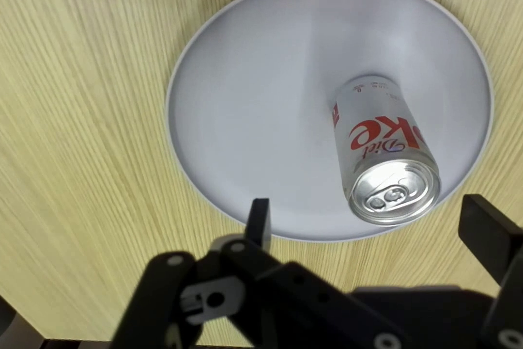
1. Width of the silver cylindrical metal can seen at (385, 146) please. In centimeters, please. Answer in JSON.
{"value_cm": 5.3}
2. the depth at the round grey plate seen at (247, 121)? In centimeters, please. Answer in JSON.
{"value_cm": 30.1}
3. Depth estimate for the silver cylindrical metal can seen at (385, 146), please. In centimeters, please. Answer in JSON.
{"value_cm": 19.8}
